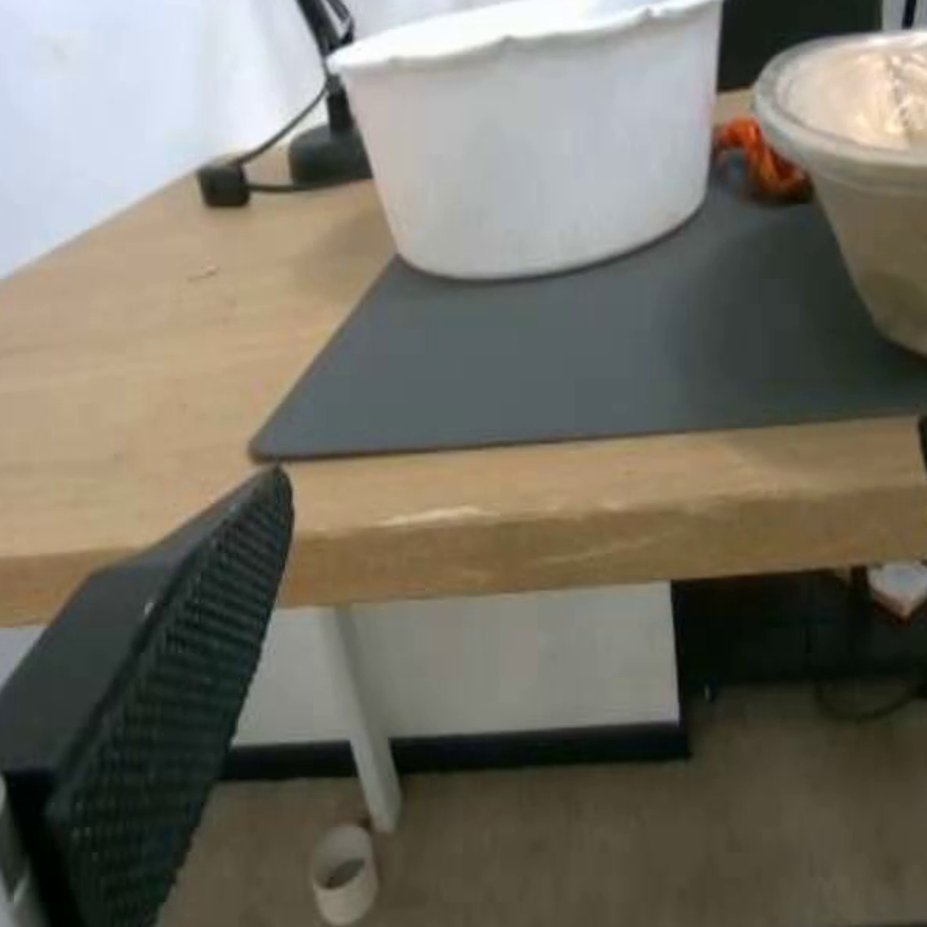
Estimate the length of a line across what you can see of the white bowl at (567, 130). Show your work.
Actual size ≈ 17.7 cm
Edge pixels: (373, 168), (712, 102)
Size in pixels = √((712 − 373)² + (168 − 102)²) = 345 px
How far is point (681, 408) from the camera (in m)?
0.259
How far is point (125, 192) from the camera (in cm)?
88.7
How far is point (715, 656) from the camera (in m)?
1.164
